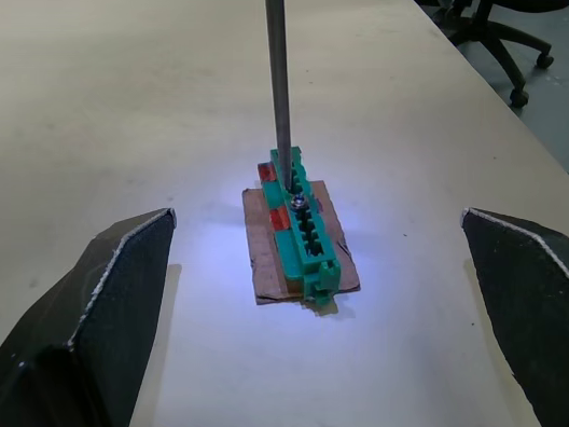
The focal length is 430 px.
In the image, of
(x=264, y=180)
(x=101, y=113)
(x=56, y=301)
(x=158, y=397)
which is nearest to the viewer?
(x=56, y=301)

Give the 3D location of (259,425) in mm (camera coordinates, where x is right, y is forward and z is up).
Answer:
(-6, 95, -47)

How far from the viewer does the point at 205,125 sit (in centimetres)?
16.5

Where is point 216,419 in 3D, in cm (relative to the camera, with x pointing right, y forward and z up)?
(-1.5, 9.5, -4.6)

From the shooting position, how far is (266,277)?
0.118 metres

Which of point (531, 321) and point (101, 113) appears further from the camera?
point (101, 113)

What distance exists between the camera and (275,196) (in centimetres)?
12.6

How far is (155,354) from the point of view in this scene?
10.4 centimetres

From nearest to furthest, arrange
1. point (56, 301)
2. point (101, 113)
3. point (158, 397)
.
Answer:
point (56, 301)
point (158, 397)
point (101, 113)

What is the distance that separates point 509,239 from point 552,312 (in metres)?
0.018

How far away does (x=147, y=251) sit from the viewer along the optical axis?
8.4 centimetres

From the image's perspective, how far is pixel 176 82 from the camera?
186 mm

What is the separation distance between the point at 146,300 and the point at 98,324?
2.0 cm

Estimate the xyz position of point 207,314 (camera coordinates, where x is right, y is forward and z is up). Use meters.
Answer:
(-0.020, 0.111, -0.026)

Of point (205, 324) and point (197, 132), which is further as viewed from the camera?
point (197, 132)

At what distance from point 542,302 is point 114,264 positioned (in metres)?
0.072

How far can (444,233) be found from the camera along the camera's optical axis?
0.421 ft

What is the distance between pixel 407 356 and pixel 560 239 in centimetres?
4.6

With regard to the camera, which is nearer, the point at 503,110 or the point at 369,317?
the point at 369,317

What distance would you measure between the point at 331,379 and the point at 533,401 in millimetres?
43

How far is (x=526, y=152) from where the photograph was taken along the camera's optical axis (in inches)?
6.12

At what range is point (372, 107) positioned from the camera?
0.175m
